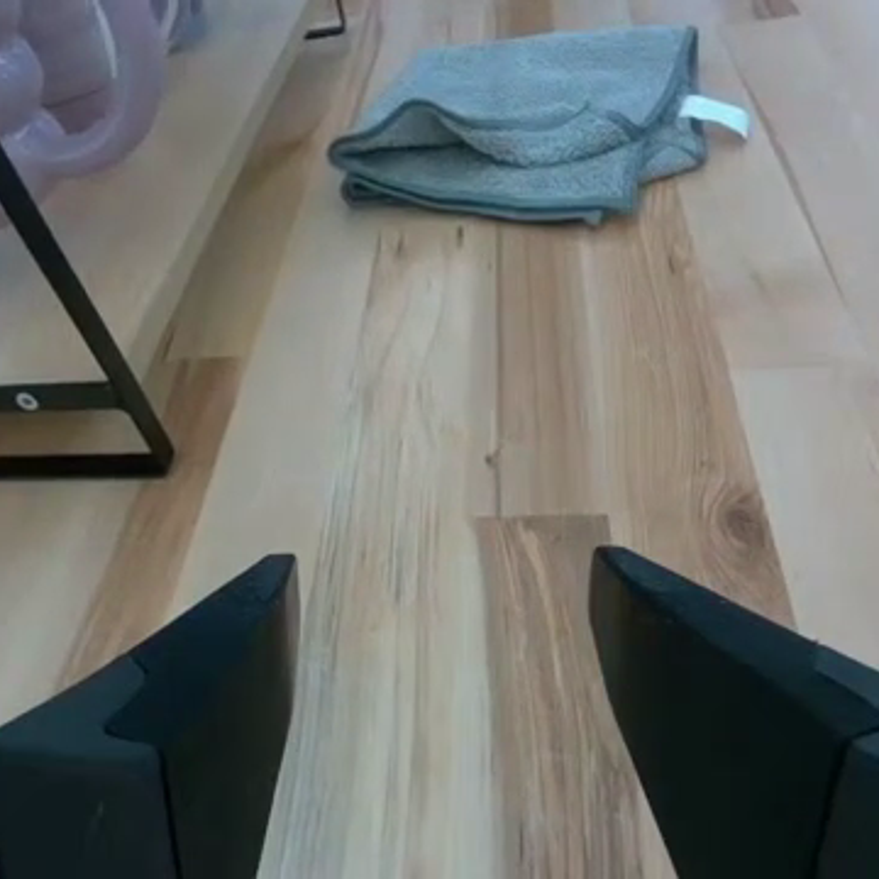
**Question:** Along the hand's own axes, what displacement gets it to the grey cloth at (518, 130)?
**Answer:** right: 58 millimeters, then up: 69 millimeters, then forward: 294 millimeters

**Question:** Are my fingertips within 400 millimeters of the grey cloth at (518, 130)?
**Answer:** yep

